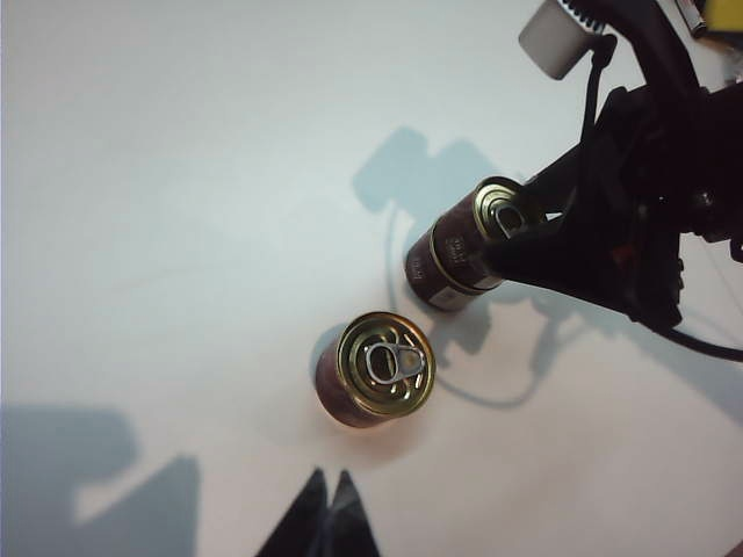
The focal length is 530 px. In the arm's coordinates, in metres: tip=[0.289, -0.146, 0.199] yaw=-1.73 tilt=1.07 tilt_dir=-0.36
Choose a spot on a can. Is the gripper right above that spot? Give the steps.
Can: pixel (375, 371)
Where the gripper would land: (223, 545)
Error right in the picture: about 0.056 m
Error up in the picture: about 0.075 m
Picture right, in the arm's axes = (cos(yaw), sin(yaw)) = (cos(-1.73), sin(-1.73)) = (-0.159, -0.987)
Picture up, in the arm's axes = (-sin(yaw), cos(yaw)) = (0.987, -0.159)
Move = error right * picture right + error up * picture up = 0.056 * (-0.159, -0.987) + 0.075 * (0.987, -0.159) = (0.065, -0.067) m
New position = tip + move = (0.289, -0.146) + (0.065, -0.067) = (0.354, -0.213) m
Distance to move = sqrt(0.065^2 + (-0.067)^2) = 0.093 m
Lined up (within 0.02 m)? 0.093 >= 0.02, so no
